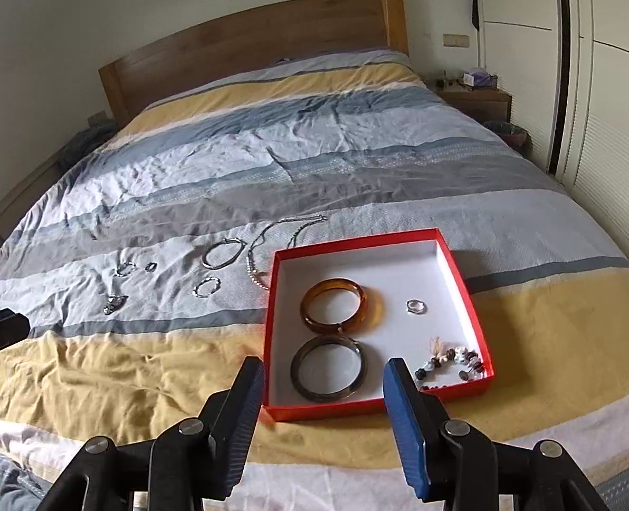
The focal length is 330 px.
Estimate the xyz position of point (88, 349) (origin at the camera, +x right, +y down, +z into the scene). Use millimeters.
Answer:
(-327, 128, 371)

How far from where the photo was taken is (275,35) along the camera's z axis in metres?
1.50

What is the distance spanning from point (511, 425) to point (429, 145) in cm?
61.0

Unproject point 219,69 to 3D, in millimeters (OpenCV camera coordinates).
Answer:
(-548, -1080, 1606)

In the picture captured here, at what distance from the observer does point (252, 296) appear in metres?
0.40

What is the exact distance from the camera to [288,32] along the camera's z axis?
1496 millimetres

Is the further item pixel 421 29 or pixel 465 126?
pixel 421 29

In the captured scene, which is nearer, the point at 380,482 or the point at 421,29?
the point at 380,482

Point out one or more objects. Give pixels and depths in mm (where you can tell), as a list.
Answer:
- amber bangle (342, 312)
- striped bed (370, 171): 598 mm
- red box (392, 275): 384 mm

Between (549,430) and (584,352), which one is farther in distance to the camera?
(584,352)

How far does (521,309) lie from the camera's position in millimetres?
302

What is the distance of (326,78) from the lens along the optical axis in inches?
52.10

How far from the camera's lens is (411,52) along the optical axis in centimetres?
161.0

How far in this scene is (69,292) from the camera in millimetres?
482

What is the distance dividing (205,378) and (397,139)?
660mm

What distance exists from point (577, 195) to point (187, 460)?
156.3 centimetres

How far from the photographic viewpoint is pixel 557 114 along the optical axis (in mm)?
1050

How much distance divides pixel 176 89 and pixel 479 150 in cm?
175.3
